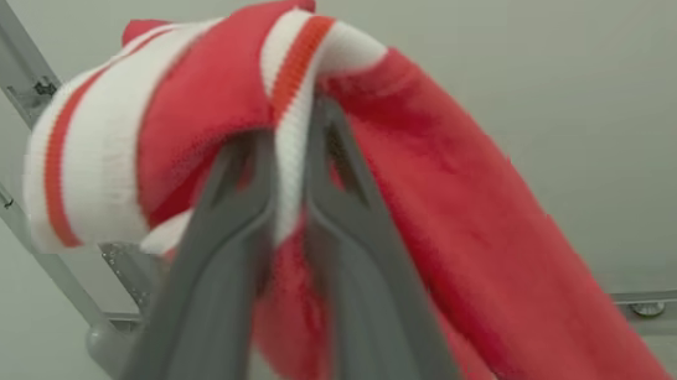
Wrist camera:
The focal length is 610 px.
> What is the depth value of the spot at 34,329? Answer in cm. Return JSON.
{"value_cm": 57.4}
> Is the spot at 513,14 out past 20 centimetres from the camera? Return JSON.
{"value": true}
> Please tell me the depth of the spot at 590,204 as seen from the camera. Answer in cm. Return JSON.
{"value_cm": 62.1}
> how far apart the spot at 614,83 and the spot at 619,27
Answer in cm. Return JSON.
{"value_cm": 5.4}
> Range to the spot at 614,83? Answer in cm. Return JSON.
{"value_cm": 52.3}
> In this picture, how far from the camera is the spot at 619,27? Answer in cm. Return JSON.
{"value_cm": 48.6}
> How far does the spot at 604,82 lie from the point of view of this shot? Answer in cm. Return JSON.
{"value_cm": 52.2}
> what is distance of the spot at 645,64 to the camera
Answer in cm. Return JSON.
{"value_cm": 50.7}
